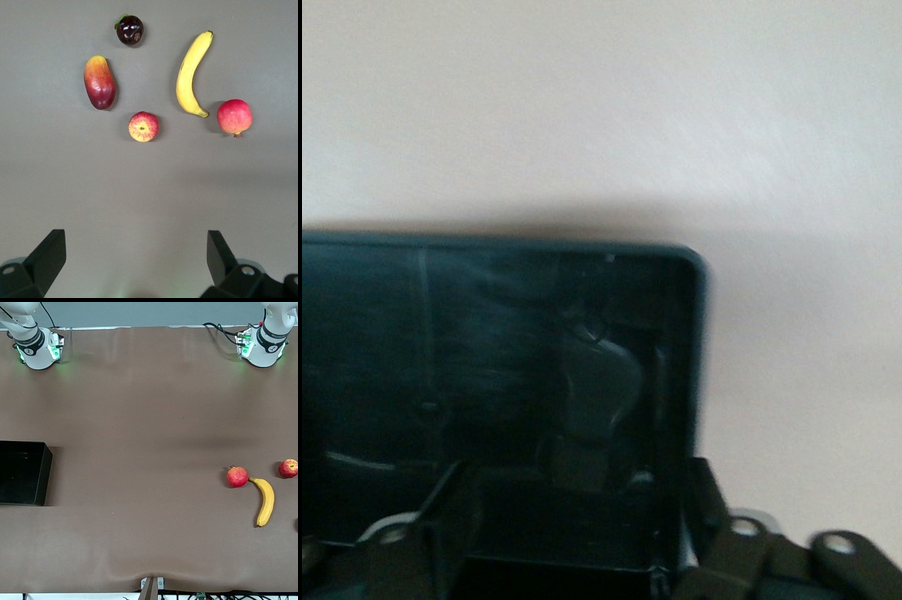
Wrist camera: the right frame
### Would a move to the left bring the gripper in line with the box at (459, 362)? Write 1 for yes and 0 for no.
1

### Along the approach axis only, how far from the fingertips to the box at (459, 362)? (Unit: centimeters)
Approximately 11.7 centimeters.

